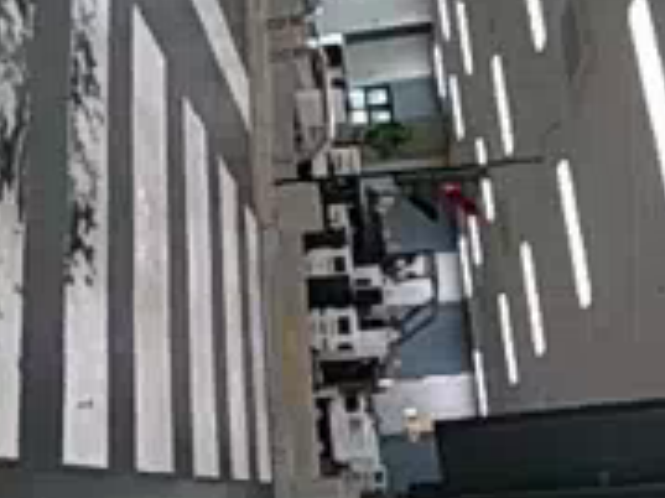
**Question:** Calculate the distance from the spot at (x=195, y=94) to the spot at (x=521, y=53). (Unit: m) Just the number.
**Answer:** 3.29

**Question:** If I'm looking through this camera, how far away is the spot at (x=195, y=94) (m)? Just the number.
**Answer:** 5.10

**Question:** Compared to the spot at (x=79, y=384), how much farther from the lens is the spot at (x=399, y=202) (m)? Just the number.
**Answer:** 5.42

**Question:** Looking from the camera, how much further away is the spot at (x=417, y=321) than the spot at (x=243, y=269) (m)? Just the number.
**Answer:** 1.81

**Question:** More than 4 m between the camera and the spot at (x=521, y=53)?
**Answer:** yes

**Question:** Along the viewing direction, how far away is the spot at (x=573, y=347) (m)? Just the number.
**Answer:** 6.06

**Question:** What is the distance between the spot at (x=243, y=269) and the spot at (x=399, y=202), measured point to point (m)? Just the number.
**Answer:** 2.53

